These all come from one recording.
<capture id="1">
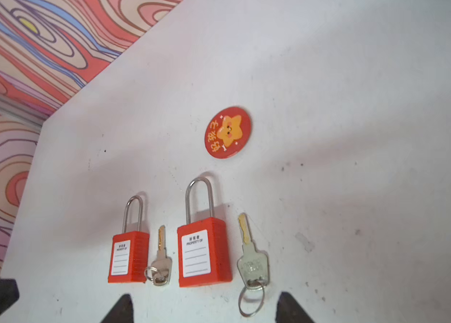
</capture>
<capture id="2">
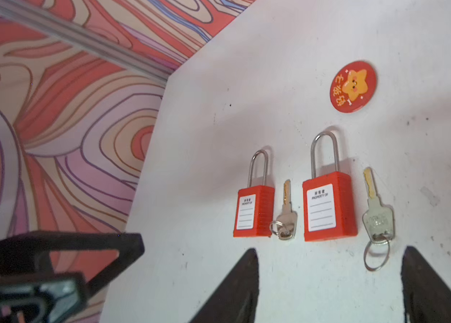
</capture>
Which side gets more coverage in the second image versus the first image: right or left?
Left

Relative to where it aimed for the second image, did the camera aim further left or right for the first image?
Right

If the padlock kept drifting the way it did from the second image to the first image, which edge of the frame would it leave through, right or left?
Left

